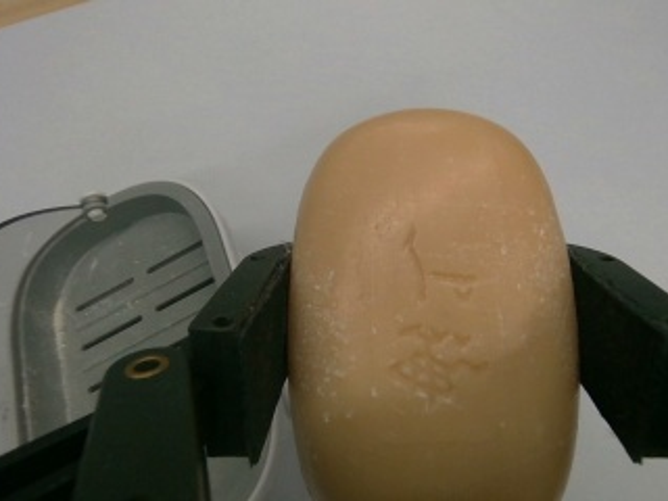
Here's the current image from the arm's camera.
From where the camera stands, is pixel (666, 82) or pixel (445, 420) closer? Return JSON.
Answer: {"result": "pixel (445, 420)"}
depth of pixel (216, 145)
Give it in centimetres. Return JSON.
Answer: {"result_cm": 24.6}
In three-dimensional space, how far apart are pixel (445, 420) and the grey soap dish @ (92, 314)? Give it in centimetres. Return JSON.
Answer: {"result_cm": 15.3}
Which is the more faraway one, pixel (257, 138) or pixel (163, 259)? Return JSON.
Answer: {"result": "pixel (257, 138)"}
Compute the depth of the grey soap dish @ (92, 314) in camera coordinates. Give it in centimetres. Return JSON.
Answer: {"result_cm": 17.7}
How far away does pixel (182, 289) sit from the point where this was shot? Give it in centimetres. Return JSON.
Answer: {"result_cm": 16.9}
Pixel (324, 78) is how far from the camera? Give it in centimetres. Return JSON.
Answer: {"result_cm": 26.3}
